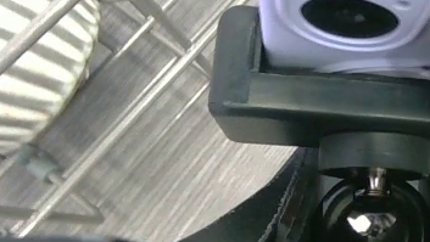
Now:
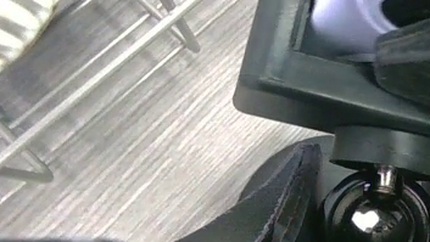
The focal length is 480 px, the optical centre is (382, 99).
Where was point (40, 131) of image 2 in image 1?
[85, 174]
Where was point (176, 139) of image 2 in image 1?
[215, 171]
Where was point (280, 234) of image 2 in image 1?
on the gripper
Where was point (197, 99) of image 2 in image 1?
hidden
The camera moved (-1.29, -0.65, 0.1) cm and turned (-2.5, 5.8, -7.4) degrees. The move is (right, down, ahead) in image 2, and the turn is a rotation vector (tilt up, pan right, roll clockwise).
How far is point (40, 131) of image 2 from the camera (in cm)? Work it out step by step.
Match in image 1: (85, 174)
Lens distortion: too large to triangulate
Depth by eye ≈ 17.1 cm
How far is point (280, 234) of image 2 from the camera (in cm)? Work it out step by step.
Match in image 1: it moves with the camera, so can't triangulate
Depth by eye ≈ 8.4 cm
